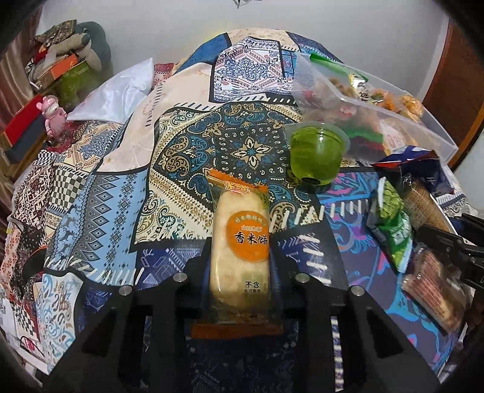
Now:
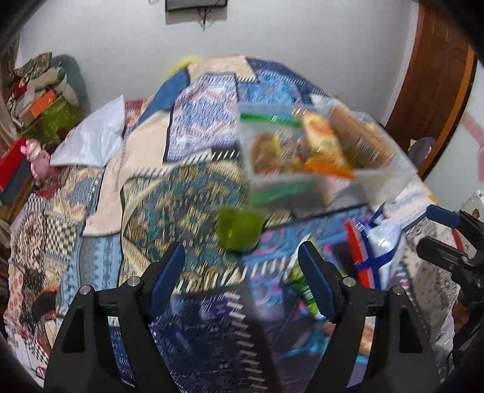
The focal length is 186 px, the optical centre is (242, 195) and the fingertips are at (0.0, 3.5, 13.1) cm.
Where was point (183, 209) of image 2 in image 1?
[238, 140]
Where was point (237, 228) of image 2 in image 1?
[321, 152]
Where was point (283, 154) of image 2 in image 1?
[359, 93]
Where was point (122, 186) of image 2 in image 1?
[157, 119]
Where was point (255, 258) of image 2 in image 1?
[331, 197]
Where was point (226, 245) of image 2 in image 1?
[299, 176]
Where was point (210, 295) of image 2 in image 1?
[280, 238]
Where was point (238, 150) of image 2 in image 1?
[294, 99]
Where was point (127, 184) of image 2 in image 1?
[164, 116]
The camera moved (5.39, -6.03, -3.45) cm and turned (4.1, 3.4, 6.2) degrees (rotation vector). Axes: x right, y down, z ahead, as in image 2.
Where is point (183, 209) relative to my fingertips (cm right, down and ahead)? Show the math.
Same point in image 1: (238, 140)
Lens distortion: small
Without the rotation = (238, 140) rotated by (-4.1, -3.4, -6.2) degrees = (222, 155)
Shift in y = 155 − 209 = -54 px
Pixels from centre = 155 − 195 = -40 px
Depth = (focal length × move down − pixels from centre × move ahead) ÷ shift = (186 × (-6.03) − (-40) × (-3.45)) ÷ (-54) = (-1121.58 − 138) ÷ (-54) = -1259.58 ÷ (-54) = 23.3 cm
Right of the camera ≈ -7.7 cm
Down from the camera ≈ 1.8 cm
Offset = (right, down, depth) − fingertips = (-7.7, 1.8, 23.3) − (0.0, 3.5, 13.1) = (-7.7, -1.7, 10.2) cm
Between the fingers? no
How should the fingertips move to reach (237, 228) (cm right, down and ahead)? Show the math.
Same point in image 1: (321, 152)
Lens distortion: small
Without the rotation = (321, 152) rotated by (-4.1, -3.4, -6.2) degrees = (303, 159)
Shift in y = 159 − 228 = -69 px
Pixels from centre = 159 − 195 = -36 px
Depth = (focal length × move down − pixels from centre × move ahead) ÷ shift = (186 × (-6.03) − (-36) × (-3.45)) ÷ (-69) = (-1121.58 − 124.2) ÷ (-69) = -1245.78 ÷ (-69) = 18.1 cm
Right of the camera = (x − centre x) × depth ÷ focal length = (237 − 242) × 18.1 ÷ 186 = -0.5 cm
Down from the camera = (y − centre y) × depth ÷ focal length = (228 − 195) × 18.1 ÷ 186 = 3.2 cm
Offset = (right, down, depth) − fingertips = (-0.5, 3.2, 18.1) − (0.0, 3.5, 13.1) = (-0.5, -0.3, 5.0) cm
Between the fingers? no
